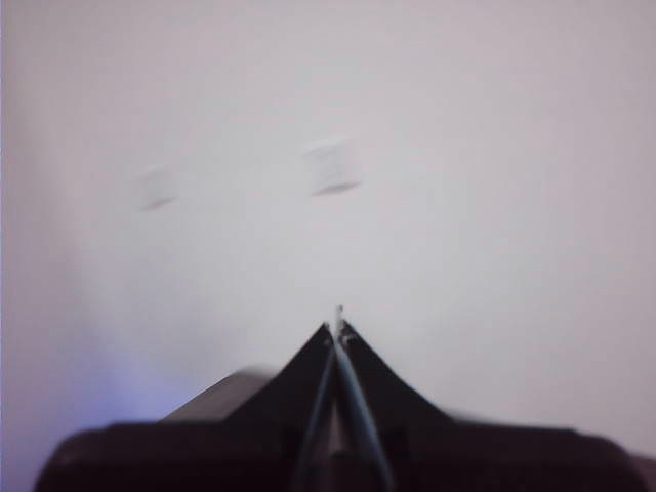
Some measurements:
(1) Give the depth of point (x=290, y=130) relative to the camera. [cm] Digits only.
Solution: 91.6
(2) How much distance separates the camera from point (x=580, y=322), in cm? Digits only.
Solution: 75.8
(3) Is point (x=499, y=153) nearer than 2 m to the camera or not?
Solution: Yep.
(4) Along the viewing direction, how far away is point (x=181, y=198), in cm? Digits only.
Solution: 109.2
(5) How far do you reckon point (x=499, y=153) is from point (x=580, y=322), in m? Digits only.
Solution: 0.306
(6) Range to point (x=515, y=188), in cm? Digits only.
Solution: 74.8
